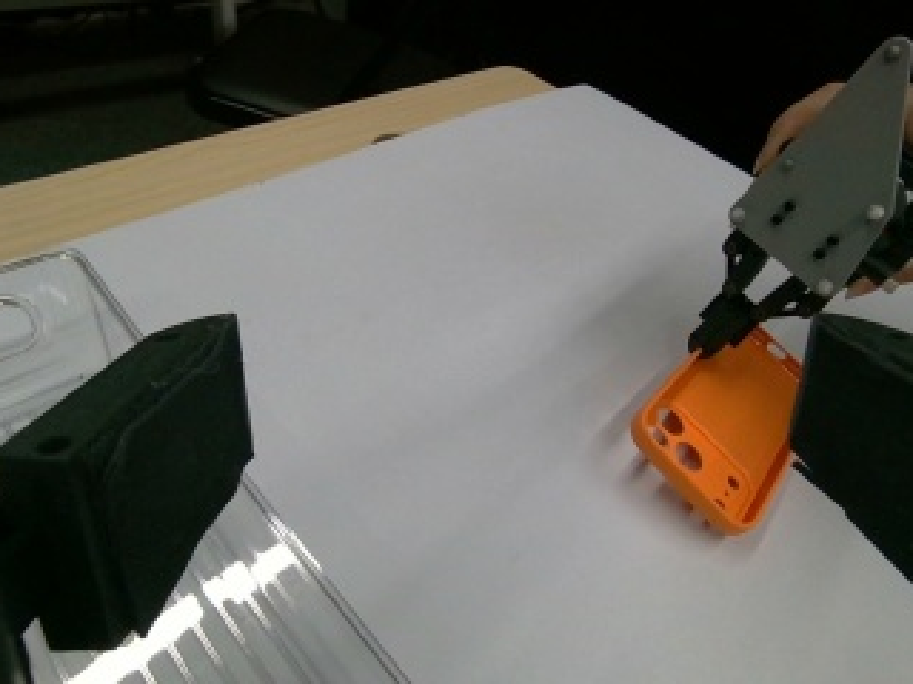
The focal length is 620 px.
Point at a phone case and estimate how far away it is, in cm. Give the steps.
Location: (720, 443)
Edges: (678, 368), (783, 473)
Apparent size = sqrt((783 - 678)^2 + (473 - 368)^2) = 148 px
True size: about 7.7 cm
Distance from the camera = focal length * true size / apparent size = 620 * 7.7 / 148 = 32.3 cm
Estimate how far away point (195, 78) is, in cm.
94.1
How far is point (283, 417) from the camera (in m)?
0.30
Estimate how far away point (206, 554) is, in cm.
24.6
